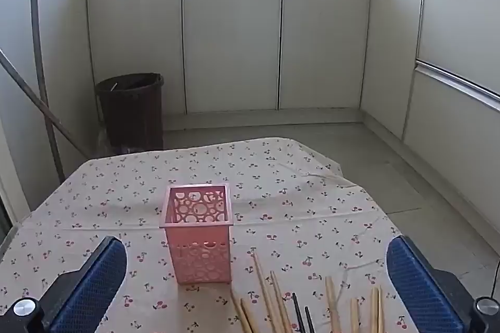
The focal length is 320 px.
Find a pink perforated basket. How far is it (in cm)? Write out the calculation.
Position in the image: (201, 228)
Endpoints: (165, 234), (229, 233)
Span in pixels = √((229 − 165)² + (234 − 233)²) = 64 px
Physical span ≈ 6.9 cm
Depth = focal length × physical span / span in pixels = 320 × 6.9 / 64 = 34.5 cm
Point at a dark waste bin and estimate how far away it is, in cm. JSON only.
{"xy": [132, 100], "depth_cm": 102.0}
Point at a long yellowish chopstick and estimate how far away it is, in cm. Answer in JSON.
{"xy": [329, 282], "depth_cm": 36.7}
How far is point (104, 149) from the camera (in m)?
1.08
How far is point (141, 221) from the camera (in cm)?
46.9
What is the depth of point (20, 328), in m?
0.05
